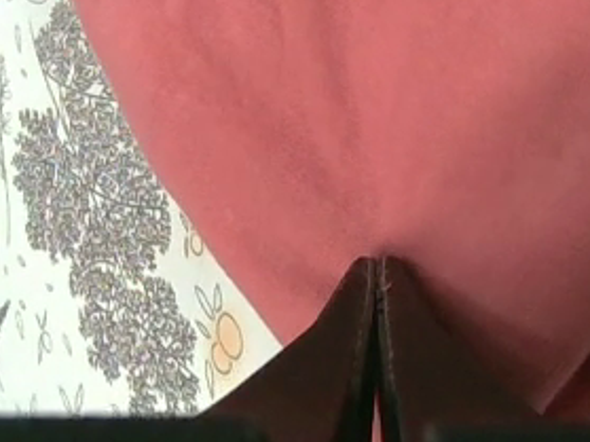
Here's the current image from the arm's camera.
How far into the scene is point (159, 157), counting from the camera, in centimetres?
18.3 centimetres

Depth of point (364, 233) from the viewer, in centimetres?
14.7 centimetres

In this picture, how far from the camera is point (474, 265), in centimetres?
12.6 centimetres

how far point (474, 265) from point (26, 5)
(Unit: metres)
0.198 metres

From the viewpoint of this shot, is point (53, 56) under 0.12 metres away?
No

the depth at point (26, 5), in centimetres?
27.0 centimetres

